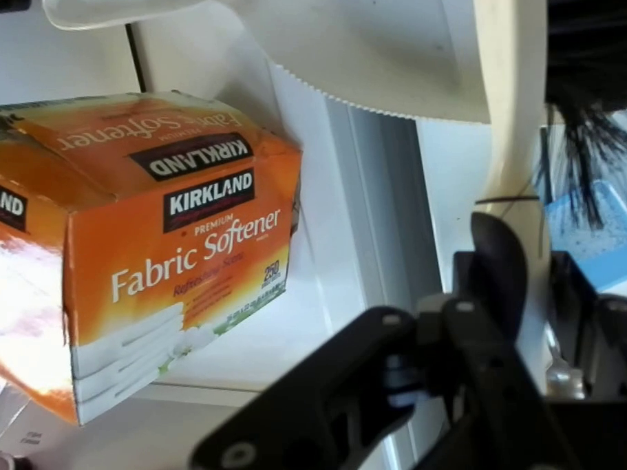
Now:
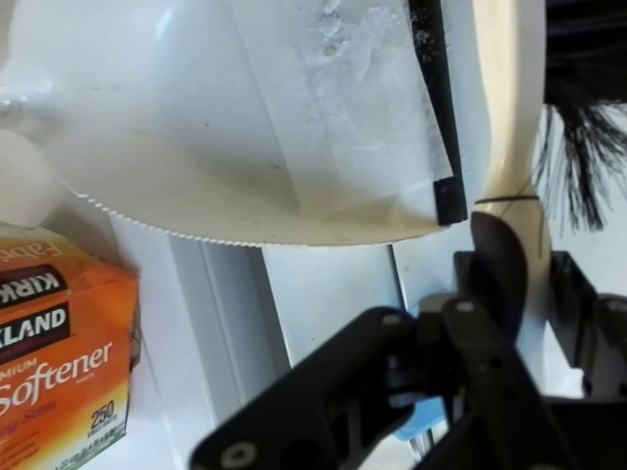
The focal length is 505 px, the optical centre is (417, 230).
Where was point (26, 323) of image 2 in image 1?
[227, 181]
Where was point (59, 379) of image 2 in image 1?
[245, 235]
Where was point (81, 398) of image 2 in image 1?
[259, 254]
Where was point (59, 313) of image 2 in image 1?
[248, 176]
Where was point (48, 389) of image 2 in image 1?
[238, 242]
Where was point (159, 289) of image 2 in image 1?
[318, 164]
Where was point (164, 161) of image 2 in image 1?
[337, 38]
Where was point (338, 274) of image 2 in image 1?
[489, 158]
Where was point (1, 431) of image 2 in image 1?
[209, 271]
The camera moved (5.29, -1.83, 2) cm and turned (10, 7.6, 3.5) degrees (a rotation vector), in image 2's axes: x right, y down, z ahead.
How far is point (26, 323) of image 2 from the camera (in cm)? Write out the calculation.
In image 1: (227, 181)
Lens distortion: small
With the camera's turn undone = (227, 181) rotated by (-10, -7.6, -3.5) degrees = (146, 284)
Shift in x = 146 - 26 = 120 px
Pixels from centre = 146 - 417 = -271 px
Depth = (focal length * move right - pixels from centre * move ahead) / shift = (505 * 5.29 - (-271) * 2) / 120 = (2671.45 - (-542)) / 120 = 3213.45 / 120 = 26.8 cm
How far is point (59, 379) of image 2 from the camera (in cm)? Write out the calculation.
In image 1: (245, 235)
Lens distortion: small
With the camera's turn undone = (245, 235) rotated by (-10, -7.6, -3.5) degrees = (165, 341)
Shift in x = 165 - 59 = 106 px
Pixels from centre = 165 - 417 = -252 px
Depth = (focal length * move right - pixels from centre * move ahead) / shift = (505 * 5.29 - (-252) * 2) / 106 = (2671.45 - (-504)) / 106 = 3175.45 / 106 = 30.0 cm
